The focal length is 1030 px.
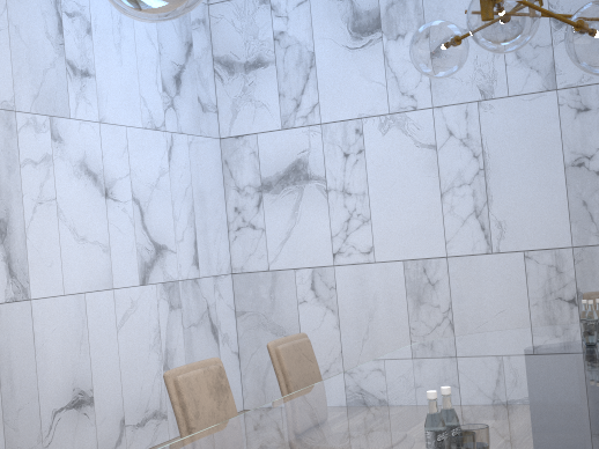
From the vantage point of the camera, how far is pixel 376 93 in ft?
29.1

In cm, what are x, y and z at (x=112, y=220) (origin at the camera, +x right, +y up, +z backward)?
(-141, 3, -763)

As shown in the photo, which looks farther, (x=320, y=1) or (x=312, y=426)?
(x=320, y=1)

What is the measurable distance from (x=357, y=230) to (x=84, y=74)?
2.80 meters

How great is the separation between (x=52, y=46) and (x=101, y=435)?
278 cm

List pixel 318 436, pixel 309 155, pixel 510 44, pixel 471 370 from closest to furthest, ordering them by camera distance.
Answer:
pixel 318 436 < pixel 510 44 < pixel 471 370 < pixel 309 155

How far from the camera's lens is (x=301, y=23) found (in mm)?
9109

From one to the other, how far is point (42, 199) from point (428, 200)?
3373mm

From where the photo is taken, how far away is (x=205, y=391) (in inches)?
166

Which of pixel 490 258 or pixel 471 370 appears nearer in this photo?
pixel 471 370

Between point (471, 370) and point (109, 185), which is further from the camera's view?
point (109, 185)

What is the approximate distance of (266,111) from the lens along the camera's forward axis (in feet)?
30.4

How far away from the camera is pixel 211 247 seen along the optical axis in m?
9.07

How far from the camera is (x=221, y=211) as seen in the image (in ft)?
30.6

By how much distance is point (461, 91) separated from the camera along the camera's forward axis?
858 cm

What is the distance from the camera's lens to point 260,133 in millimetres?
9277

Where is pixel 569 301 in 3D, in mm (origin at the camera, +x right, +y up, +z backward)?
(2117, -605, -8282)

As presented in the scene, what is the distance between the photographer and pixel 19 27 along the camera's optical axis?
6778 mm

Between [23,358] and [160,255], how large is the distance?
1940 mm

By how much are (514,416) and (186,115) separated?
5.95m

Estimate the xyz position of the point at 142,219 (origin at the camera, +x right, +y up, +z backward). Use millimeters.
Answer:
(-1239, 41, -8038)

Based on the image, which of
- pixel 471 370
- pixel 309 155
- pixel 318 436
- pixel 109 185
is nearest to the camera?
pixel 318 436

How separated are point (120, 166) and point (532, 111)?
10.8ft
